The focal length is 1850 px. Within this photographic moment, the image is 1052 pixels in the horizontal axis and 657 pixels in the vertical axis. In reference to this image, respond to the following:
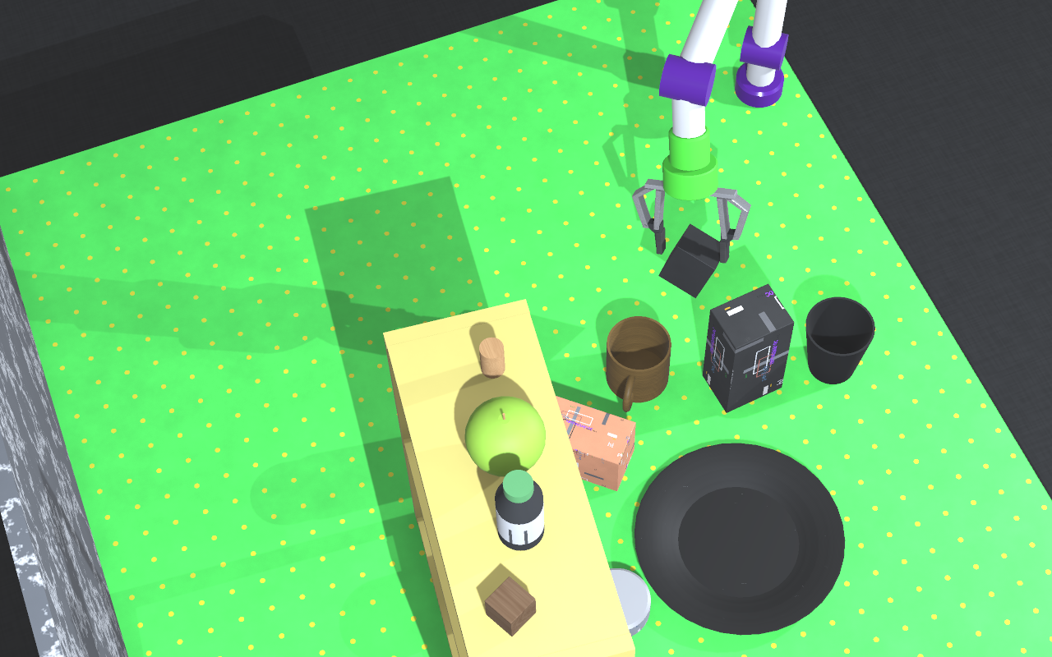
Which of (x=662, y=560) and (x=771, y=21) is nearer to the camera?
(x=662, y=560)

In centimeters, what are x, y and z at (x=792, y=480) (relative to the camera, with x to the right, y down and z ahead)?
(34.7, 19.8, 240.2)

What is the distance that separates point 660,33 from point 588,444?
75.9 cm

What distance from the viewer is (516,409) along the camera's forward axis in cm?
187.7

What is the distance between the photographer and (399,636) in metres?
2.318

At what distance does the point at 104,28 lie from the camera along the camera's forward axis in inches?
144.63

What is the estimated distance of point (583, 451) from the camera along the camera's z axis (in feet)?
7.734

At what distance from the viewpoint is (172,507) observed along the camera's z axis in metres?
2.417

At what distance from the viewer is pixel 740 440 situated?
2.449 metres

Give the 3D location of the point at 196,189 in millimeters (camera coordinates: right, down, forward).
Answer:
(-479, -202, 2681)

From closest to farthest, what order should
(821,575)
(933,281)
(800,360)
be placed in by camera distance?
1. (821,575)
2. (800,360)
3. (933,281)

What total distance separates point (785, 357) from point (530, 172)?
50.2 centimetres

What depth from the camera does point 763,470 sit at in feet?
7.913

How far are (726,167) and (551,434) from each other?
0.851 metres

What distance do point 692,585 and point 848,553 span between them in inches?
8.15

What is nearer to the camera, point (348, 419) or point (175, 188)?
point (348, 419)

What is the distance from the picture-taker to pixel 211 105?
356.7 cm
